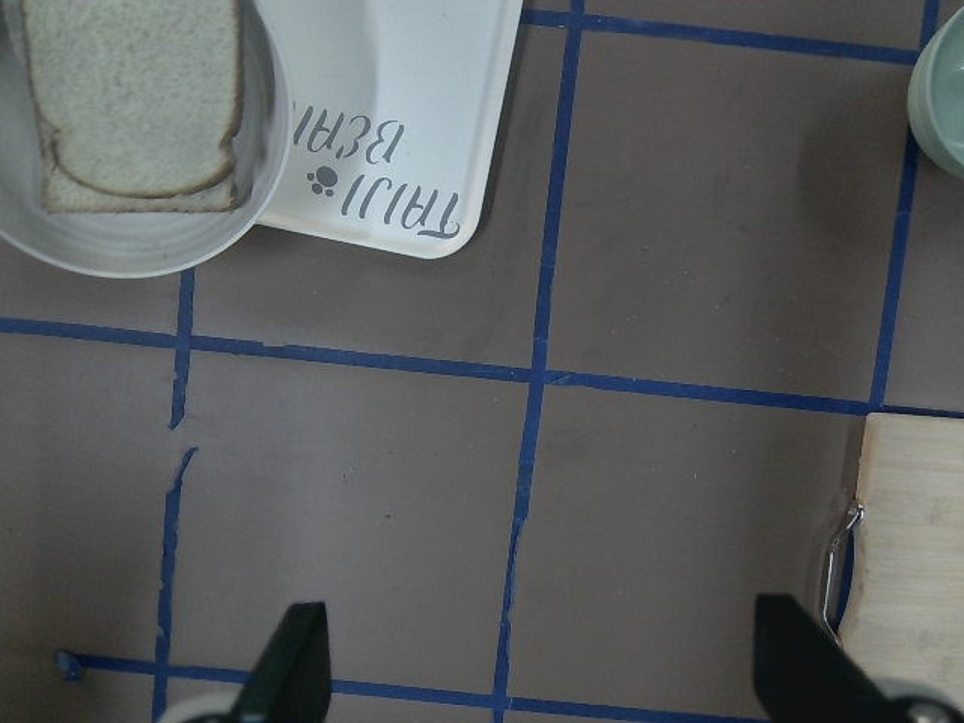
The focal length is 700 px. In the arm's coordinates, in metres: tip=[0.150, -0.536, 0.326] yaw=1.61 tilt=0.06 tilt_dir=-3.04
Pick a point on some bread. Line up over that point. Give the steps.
Bread: pixel (136, 79)
Where the gripper would land: (506, 430)
Offset right in the image: about -0.207 m
Offset up in the image: about 0.215 m
Image right, in the arm's axes = (cos(yaw), sin(yaw)) = (cos(1.61), sin(1.61)) = (-0.039, 0.999)
Image up, in the arm's axes = (-sin(yaw), cos(yaw)) = (-0.999, -0.039)
Move = offset right * image right + offset up * image up = -0.207 * (-0.039, 0.999) + 0.215 * (-0.999, -0.039) = (-0.207, -0.215) m
Goal = tip + move = (0.150, -0.536) + (-0.207, -0.215) = (-0.057, -0.751) m
Distance to move = sqrt((-0.207)^2 + (-0.215)^2) = 0.298 m
Lined up already (within 0.02 m)? 0.298 >= 0.02, so no
